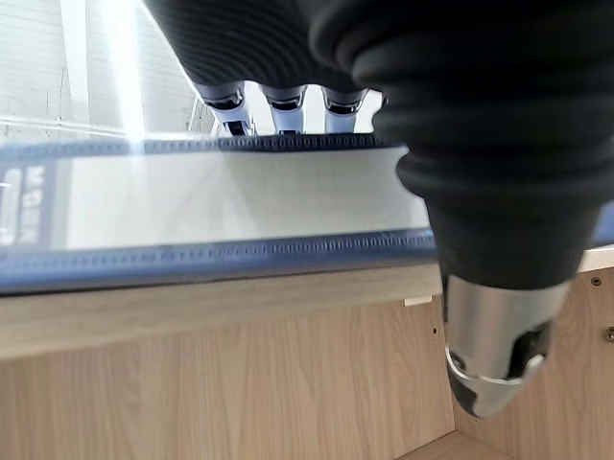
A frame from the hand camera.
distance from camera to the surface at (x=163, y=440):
34.0 centimetres
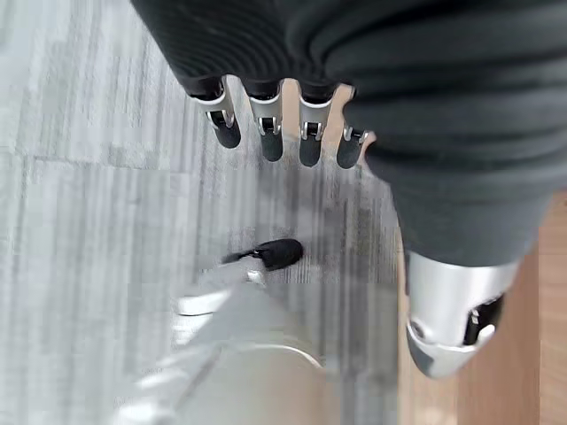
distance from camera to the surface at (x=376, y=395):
65.4 centimetres
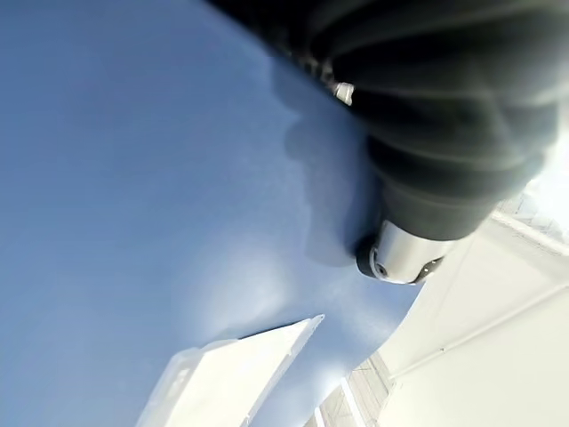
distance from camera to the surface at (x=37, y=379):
8.7 centimetres
